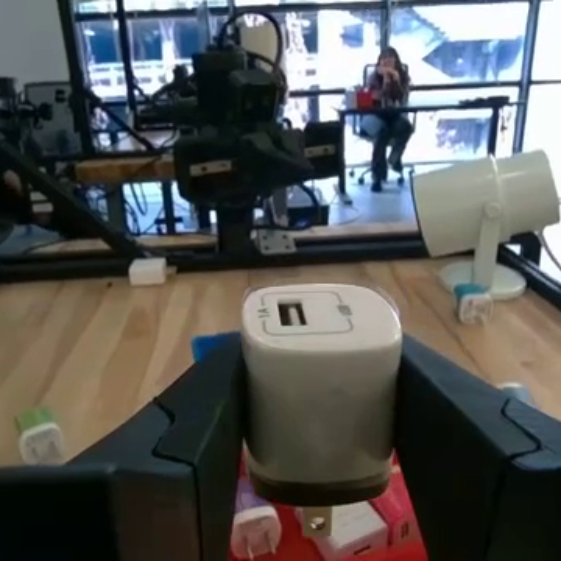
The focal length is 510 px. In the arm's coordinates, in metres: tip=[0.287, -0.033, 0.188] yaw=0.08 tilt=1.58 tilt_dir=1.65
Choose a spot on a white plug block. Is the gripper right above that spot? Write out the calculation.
White plug block: at (321, 382)
Where the gripper would land: (325, 362)
Offset right in the image ≈ -0.001 m
Offset up in the image ≈ -0.018 m
Image right, in the arm's axes = (cos(yaw), sin(yaw)) = (cos(0.08), sin(0.08)) = (0.997, 0.080)
Image up, in the arm's axes = (-sin(yaw), cos(yaw)) = (-0.080, 0.997)
Move = offset right × image right + offset up × image up = -0.001 × (0.997, 0.080) + (-0.018) × (-0.080, 0.997) = (0.000, -0.018) m
Goal = tip + move = (0.287, -0.033) + (0.000, -0.018) = (0.287, -0.051) m
Length of the move = √(0.000² + (-0.018)²) = 0.018 m
Lined up (within 0.02 m)? 0.018 < 0.02, so yes
